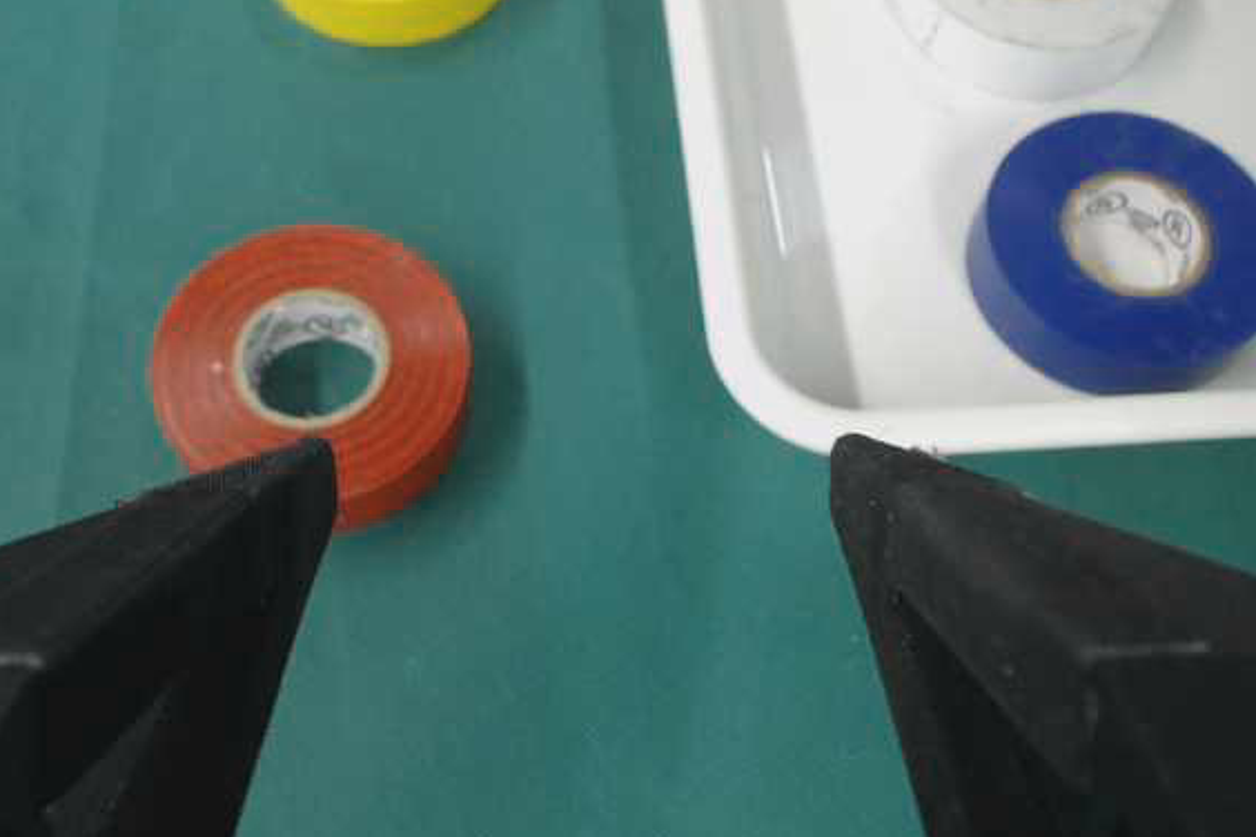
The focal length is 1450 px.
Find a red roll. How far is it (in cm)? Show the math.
Position in the image: (297, 286)
Endpoints: (171, 307), (461, 422)
Apparent size = sqrt((461 - 171)^2 + (422 - 307)^2) = 312 px
Physical size: about 7.3 cm
Depth = focal length * physical size / apparent size = 1450 * 7.3 / 312 = 33.9 cm
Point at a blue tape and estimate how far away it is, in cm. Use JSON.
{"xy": [1094, 337], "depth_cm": 34.0}
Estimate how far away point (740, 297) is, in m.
0.319
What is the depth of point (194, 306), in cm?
33.4
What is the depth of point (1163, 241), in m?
0.360
